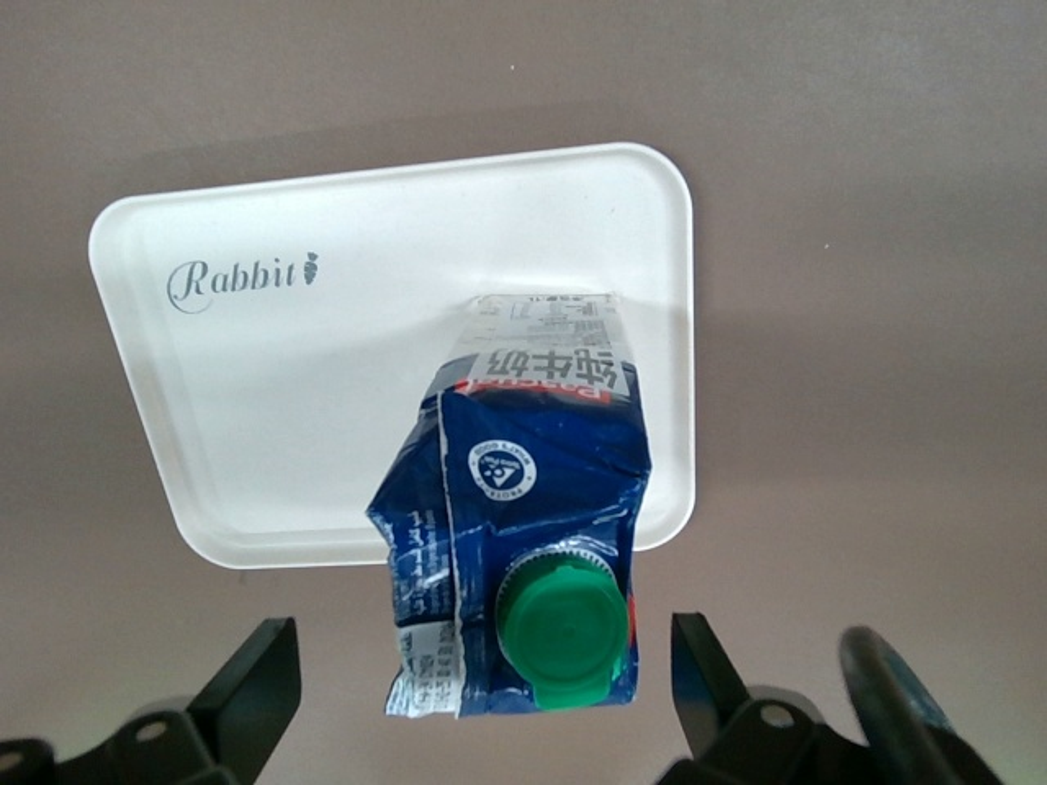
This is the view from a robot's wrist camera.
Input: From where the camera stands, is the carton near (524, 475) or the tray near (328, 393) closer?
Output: carton
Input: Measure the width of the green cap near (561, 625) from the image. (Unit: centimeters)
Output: 3.0
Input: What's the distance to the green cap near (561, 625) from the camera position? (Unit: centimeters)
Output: 14.2
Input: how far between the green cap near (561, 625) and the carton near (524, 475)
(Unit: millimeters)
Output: 35
